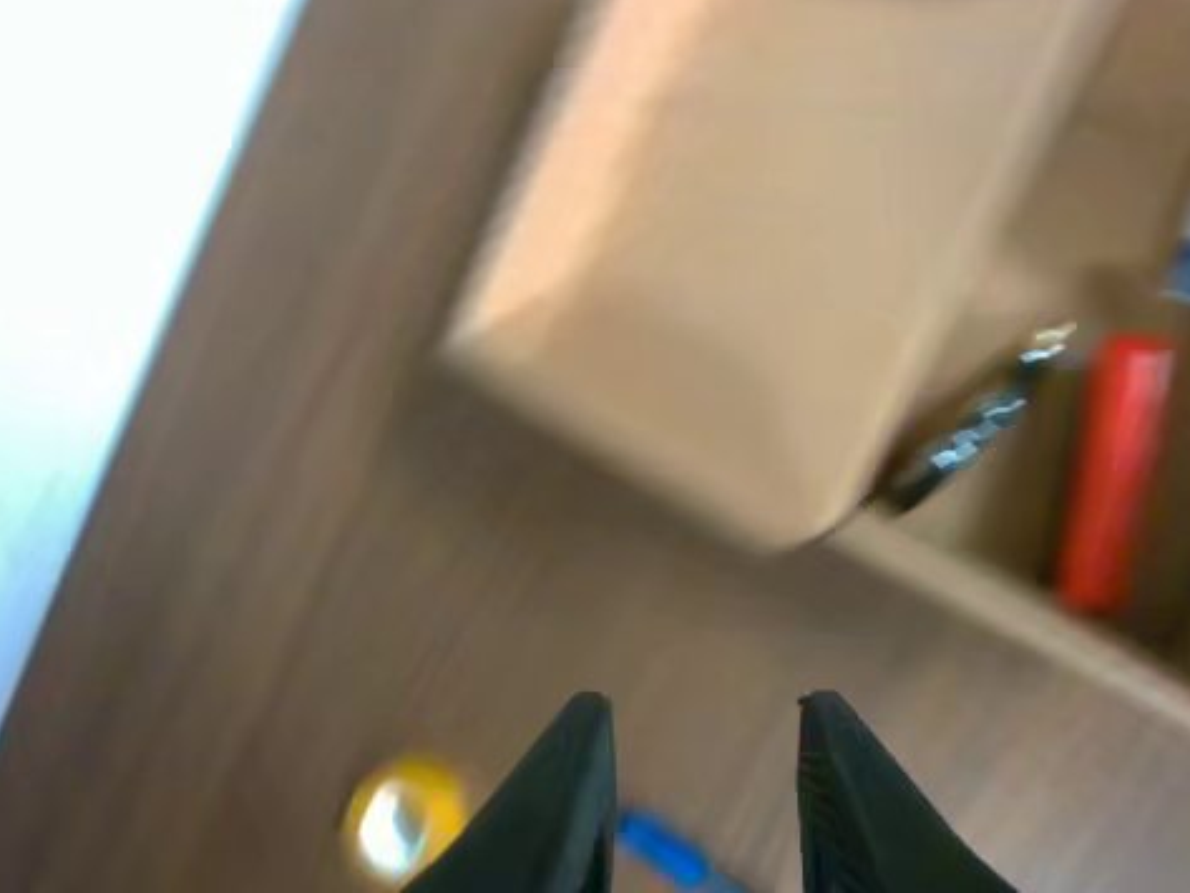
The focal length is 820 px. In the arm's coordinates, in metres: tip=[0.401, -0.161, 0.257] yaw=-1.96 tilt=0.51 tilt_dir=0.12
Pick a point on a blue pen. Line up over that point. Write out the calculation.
Blue pen: at (650, 841)
Spot straight below the gripper: (853, 544)
Gap right in the picture ≈ -0.102 m
Gap up in the picture ≈ -0.157 m
Picture right, in the arm's axes = (cos(yaw), sin(yaw)) = (cos(-1.96), sin(-1.96)) = (-0.379, -0.925)
Picture up, in the arm's axes = (-sin(yaw), cos(yaw)) = (0.925, -0.379)
Move = gap right × picture right + gap up × picture up = -0.102 × (-0.379, -0.925) + (-0.157) × (0.925, -0.379) = (-0.107, 0.154) m
New position = tip + move = (0.401, -0.161) + (-0.107, 0.154) = (0.294, -0.007) m
Distance to move = √((-0.107)² + 0.154²) = 0.188 m
Lined up before moving (within 0.02 m)? 0.188 ≥ 0.02, so no
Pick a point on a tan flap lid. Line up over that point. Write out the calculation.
Tan flap lid: at (791, 142)
Spot straight below the gripper: (853, 544)
Gap right in the picture ≈ -0.024 m
Gap up in the picture ≈ 0.133 m
Picture right, in the arm's axes = (cos(yaw), sin(yaw)) = (cos(-1.96), sin(-1.96)) = (-0.379, -0.925)
Picture up, in the arm's axes = (-sin(yaw), cos(yaw)) = (0.925, -0.379)
Move = gap right × picture right + gap up × picture up = -0.024 × (-0.379, -0.925) + 0.133 × (0.925, -0.379) = (0.132, -0.028) m
New position = tip + move = (0.401, -0.161) + (0.132, -0.028) = (0.533, -0.189) m
Distance to move = √(0.132² + (-0.028)²) = 0.135 m
Lined up before moving (within 0.02 m)? 0.135 ≥ 0.02, so no
